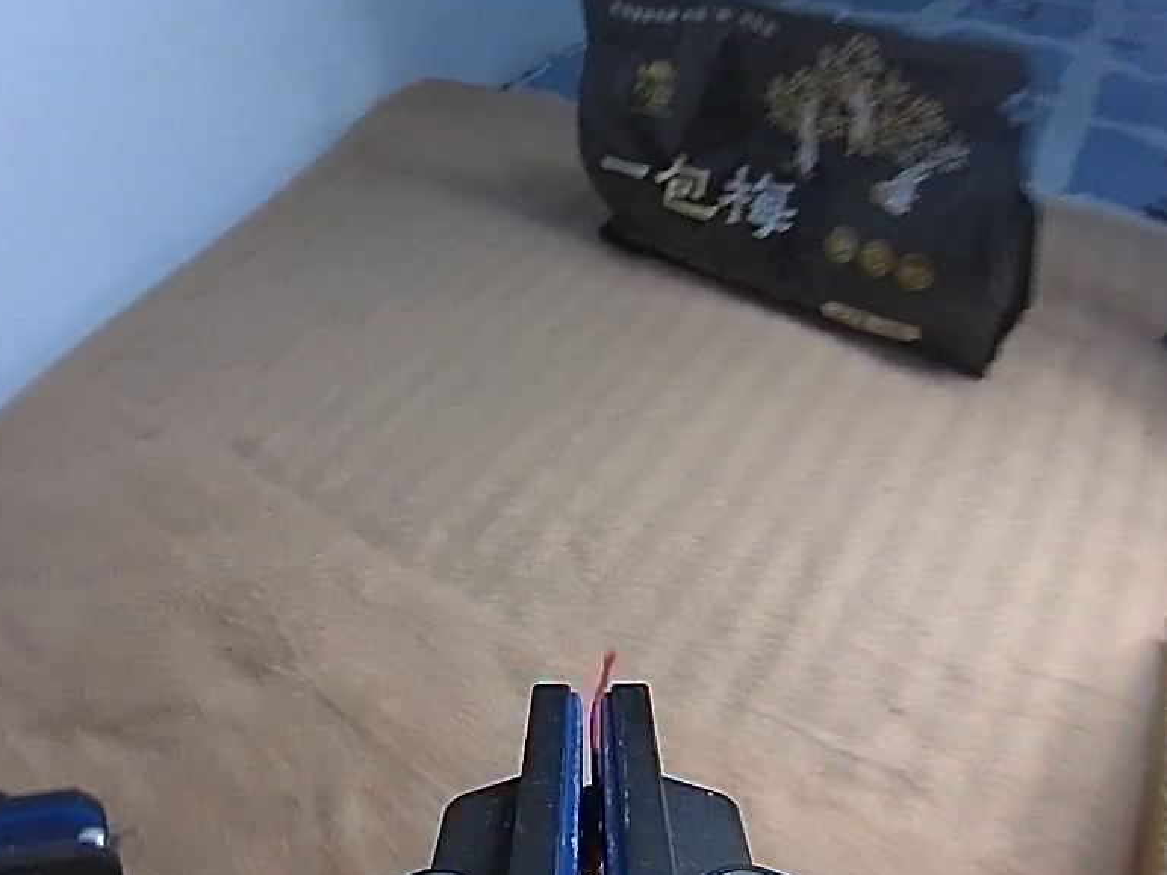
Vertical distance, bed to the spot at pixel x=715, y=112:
8.8 cm.
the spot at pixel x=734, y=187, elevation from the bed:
5.4 cm.
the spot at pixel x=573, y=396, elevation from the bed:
0.0 cm.
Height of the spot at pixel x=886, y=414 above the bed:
0.0 cm.
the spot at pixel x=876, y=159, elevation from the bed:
8.5 cm.
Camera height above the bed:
26.8 cm.
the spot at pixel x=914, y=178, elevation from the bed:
8.3 cm.
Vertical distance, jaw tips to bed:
15.2 cm.
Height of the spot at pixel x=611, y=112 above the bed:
7.9 cm.
